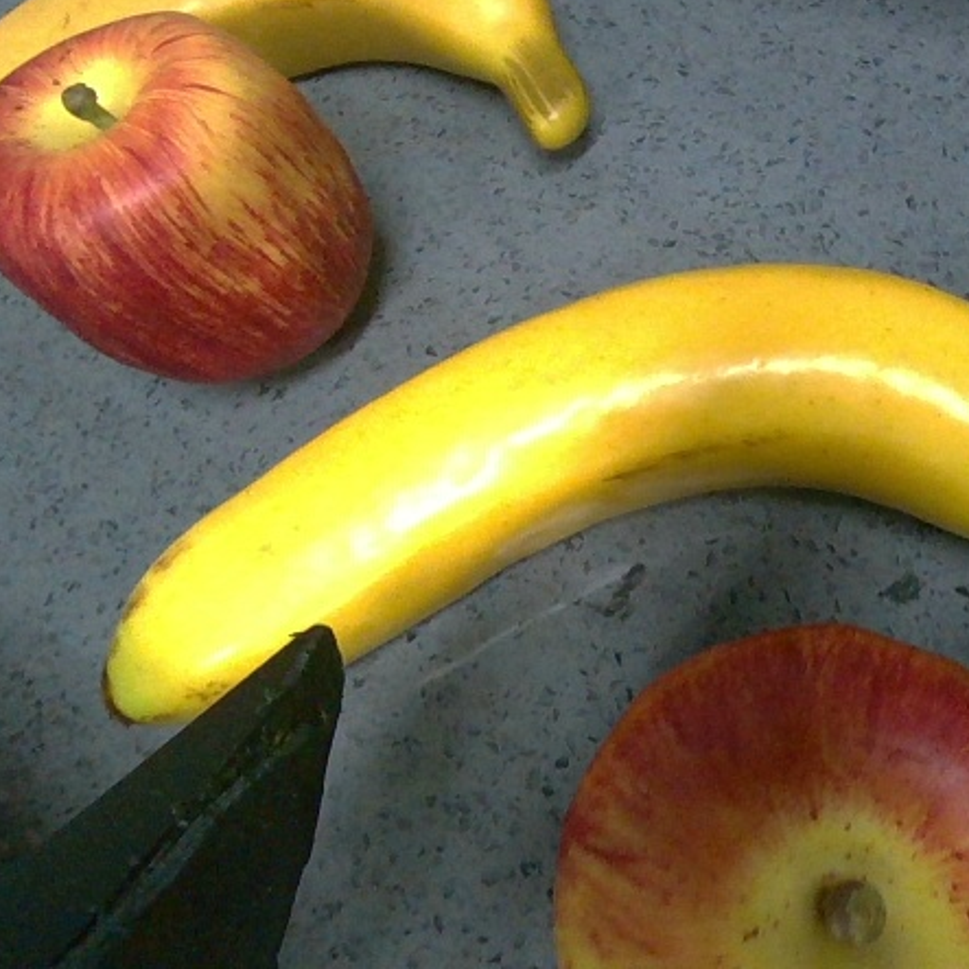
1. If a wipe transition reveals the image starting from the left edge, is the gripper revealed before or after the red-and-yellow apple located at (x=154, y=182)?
after
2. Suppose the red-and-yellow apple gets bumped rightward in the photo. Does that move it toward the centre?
yes
